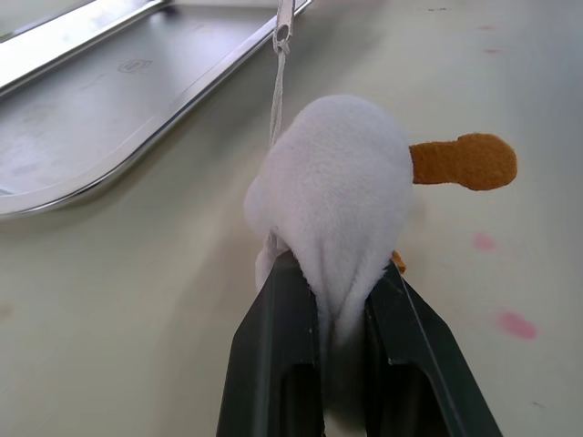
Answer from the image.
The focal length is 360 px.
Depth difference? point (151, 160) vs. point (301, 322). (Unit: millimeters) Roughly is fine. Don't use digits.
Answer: One hundred five millimetres
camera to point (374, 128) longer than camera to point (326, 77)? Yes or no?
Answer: No
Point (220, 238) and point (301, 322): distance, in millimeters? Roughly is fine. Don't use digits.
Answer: Seventy-seven millimetres
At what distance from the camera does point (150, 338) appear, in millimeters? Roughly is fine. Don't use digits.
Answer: One hundred seven millimetres
